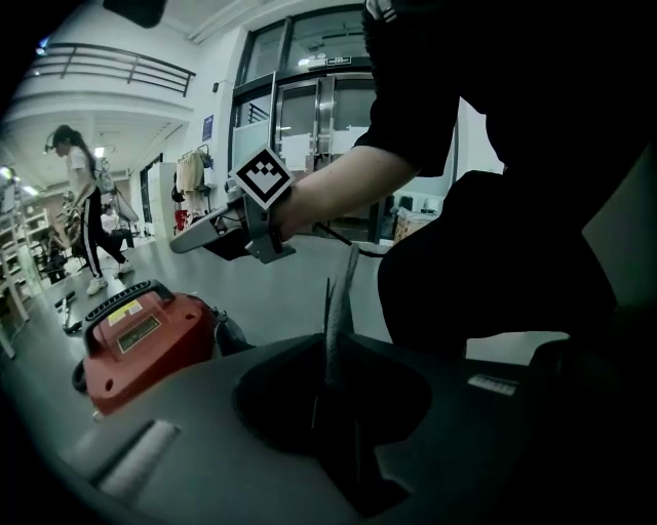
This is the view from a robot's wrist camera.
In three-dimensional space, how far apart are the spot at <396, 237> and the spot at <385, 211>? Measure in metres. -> Around 0.441 metres.
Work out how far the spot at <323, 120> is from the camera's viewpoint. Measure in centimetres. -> Around 165.8 centimetres.
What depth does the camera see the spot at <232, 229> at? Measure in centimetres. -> It's about 19.8 centimetres away.
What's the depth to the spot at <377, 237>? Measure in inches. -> I'd estimate 81.3 inches.
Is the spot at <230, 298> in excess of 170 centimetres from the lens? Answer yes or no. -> No.
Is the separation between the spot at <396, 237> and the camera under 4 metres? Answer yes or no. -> Yes.
